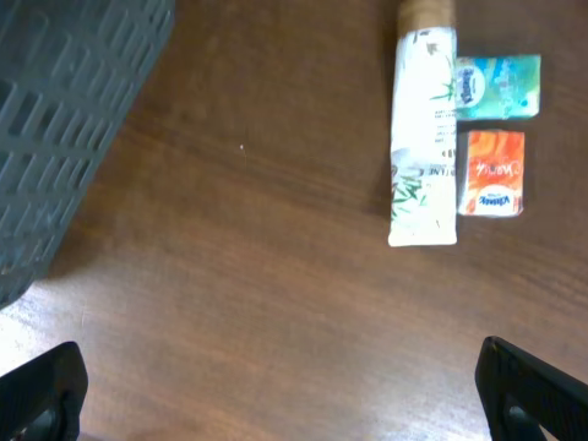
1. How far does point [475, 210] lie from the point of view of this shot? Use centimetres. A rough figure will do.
36
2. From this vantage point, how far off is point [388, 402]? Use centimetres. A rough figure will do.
39
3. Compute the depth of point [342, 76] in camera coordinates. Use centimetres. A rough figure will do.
37
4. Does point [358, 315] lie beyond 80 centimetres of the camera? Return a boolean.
False
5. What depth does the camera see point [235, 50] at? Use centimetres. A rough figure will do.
37
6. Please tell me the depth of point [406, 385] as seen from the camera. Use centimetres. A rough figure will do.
39
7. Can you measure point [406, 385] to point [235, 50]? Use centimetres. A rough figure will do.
36
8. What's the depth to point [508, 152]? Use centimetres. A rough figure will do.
35
